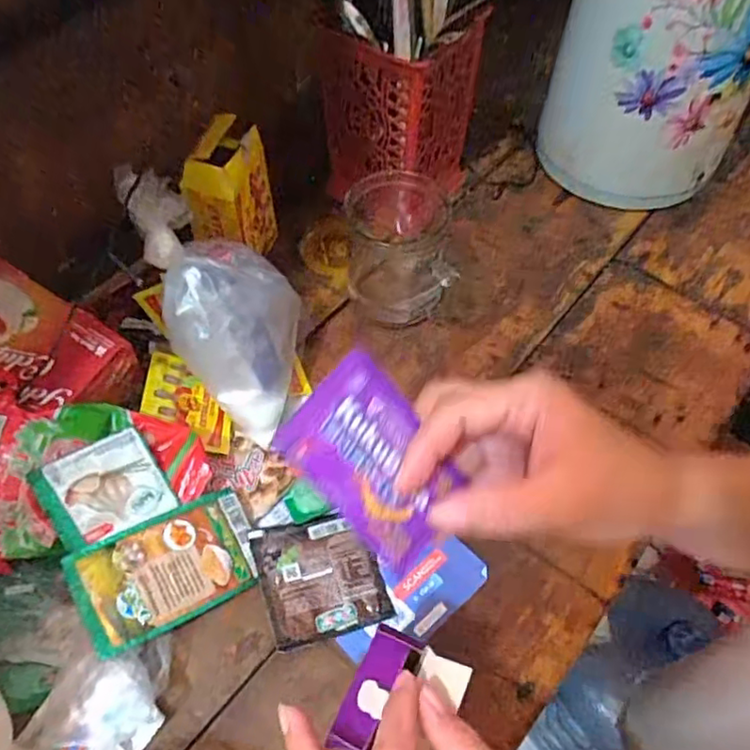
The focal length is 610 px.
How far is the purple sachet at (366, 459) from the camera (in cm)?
24.2
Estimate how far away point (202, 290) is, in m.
0.35
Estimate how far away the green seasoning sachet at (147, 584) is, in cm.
36.1
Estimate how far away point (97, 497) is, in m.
0.35
